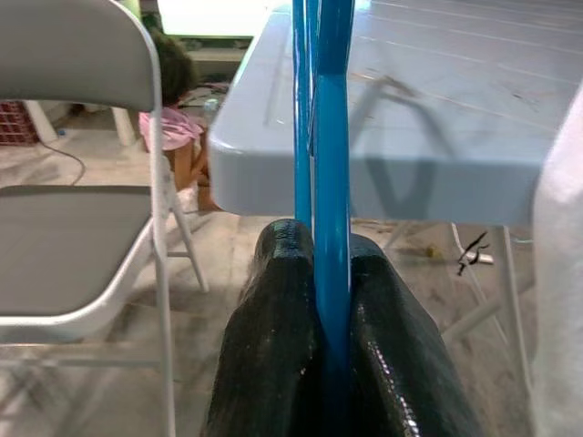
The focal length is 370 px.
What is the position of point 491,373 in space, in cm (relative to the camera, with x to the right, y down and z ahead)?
(47.0, 37.0, 88.2)

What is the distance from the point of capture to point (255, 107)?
0.255m

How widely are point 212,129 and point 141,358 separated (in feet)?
2.720

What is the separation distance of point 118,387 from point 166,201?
0.467 m

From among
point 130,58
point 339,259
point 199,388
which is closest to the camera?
point 339,259

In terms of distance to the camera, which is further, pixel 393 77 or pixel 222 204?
pixel 393 77

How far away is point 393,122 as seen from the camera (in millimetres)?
235

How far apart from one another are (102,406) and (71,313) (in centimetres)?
43.9

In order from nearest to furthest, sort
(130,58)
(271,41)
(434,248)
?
(271,41)
(130,58)
(434,248)

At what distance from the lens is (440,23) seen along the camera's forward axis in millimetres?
454

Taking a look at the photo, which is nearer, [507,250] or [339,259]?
[339,259]

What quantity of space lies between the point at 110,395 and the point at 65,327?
1.391 ft

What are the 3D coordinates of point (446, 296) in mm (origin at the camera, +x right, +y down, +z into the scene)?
(425, 216, 1034)

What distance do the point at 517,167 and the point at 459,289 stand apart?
3.133 feet

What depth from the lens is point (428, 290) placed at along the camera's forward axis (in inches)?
41.33

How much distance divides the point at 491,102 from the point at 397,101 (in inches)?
2.68

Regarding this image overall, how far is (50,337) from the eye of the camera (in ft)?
1.677

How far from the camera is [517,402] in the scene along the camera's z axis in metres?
0.835

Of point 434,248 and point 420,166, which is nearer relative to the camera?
point 420,166

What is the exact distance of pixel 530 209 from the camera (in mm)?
220

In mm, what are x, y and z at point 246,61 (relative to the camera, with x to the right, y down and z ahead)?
(-44, -142, 332)

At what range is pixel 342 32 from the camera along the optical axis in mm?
73

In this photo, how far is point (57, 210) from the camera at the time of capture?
0.758 meters
